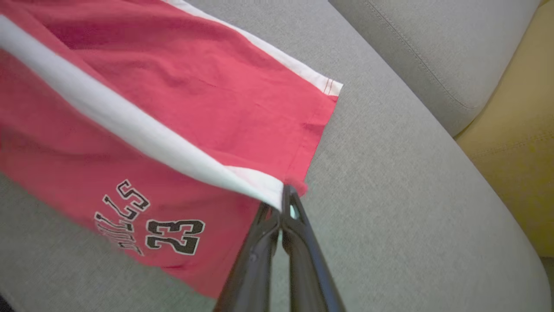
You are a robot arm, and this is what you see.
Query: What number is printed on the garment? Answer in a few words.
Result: The number 23
Query: What's the distance from my viewpoint to the point at (x=439, y=216) (meters)? Round it.
Result: 0.28 m.
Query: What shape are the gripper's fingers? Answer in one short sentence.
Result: They are long and narrow, tapering towards their tips.
Query: For the grey back cushion near (x=433, y=43) and the point at (x=323, y=238), whose distance to the camera is larger?
Result: The grey back cushion near (x=433, y=43).
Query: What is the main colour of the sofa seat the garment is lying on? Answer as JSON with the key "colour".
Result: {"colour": "grey"}
Query: How far back from the lens is the point at (x=492, y=73) (meters)? Round it.
Result: 0.53 m.
Query: In terms of depth, which comes first from the camera: the point at (x=67, y=28) or the point at (x=346, y=210)?
Result: The point at (x=67, y=28).
